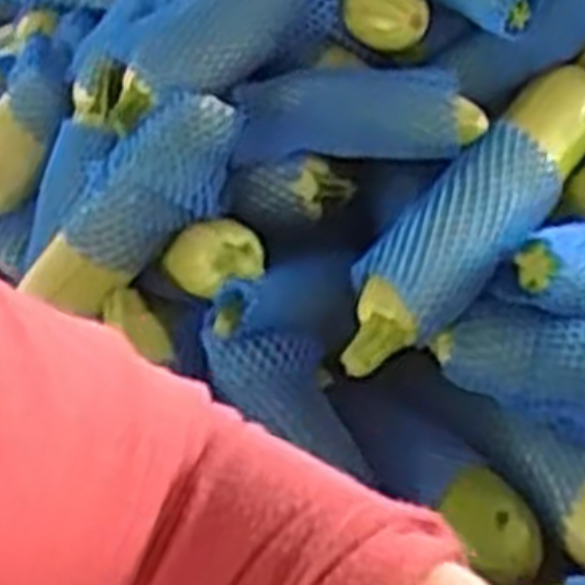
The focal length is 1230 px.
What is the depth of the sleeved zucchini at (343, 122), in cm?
91.6
